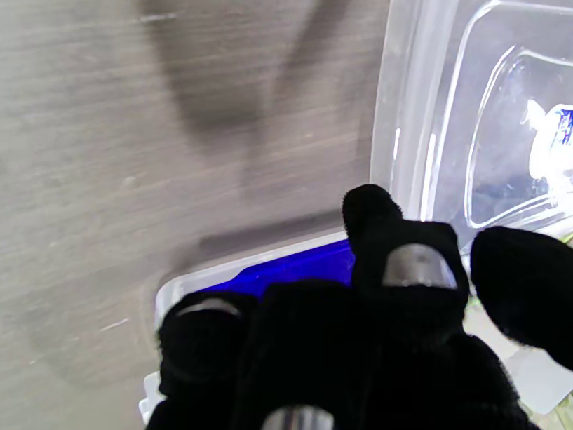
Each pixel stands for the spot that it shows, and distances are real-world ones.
Between point 69,331 and point 116,118, the distance is 13.6 cm.
The z-distance from the camera to point 147,139 is 14.0 cm.
The actual distance between point 15,398 and point 21,186 is close to 17.3 cm.
Taking depth into account, point 147,139 and point 45,118 are 2.8 cm apart.
Between point 15,398 and point 45,118, the one closer to the camera is point 45,118.
In camera coordinates, point 21,186 has a depth of 13.7 cm.
Relative to the camera, point 150,233 sits at a depth of 18.0 cm.
